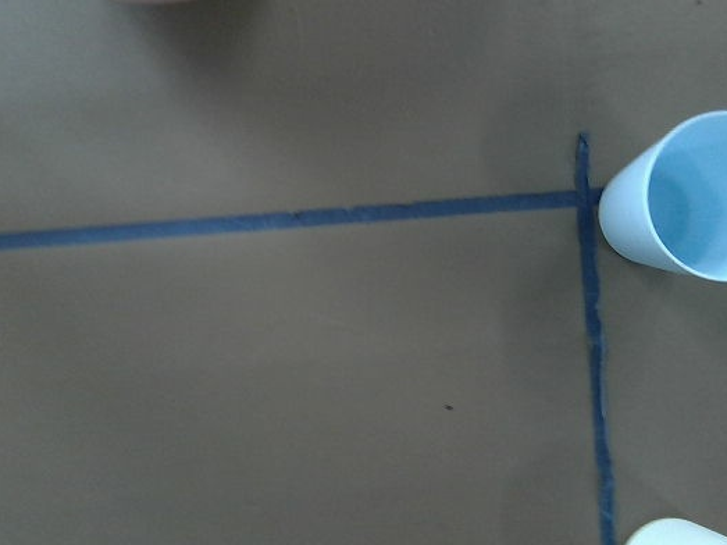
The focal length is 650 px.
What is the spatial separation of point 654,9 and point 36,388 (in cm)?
40.6

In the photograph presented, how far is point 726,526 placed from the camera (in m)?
0.358

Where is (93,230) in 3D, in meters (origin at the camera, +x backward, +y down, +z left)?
(-0.360, -0.024, 0.149)

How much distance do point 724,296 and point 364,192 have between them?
0.212m

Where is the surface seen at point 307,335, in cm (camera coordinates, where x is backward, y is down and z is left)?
(-35.9, 3.5, 3.1)

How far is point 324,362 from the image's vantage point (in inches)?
14.13

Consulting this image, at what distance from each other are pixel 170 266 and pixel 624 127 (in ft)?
0.875

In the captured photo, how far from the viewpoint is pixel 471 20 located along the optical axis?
0.364 m

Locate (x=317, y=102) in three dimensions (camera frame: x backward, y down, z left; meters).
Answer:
(-0.362, -0.096, 0.026)

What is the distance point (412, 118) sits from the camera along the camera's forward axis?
36.3cm

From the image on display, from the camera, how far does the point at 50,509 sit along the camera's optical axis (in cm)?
35.5

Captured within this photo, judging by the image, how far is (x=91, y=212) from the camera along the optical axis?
1.182 feet

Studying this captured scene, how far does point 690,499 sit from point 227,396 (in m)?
0.263

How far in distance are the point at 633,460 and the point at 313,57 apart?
288mm

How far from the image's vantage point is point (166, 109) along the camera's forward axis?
36.2cm

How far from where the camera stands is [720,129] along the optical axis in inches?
11.65

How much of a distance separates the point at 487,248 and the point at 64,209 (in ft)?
0.773

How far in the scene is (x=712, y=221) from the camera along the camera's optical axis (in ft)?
1.113
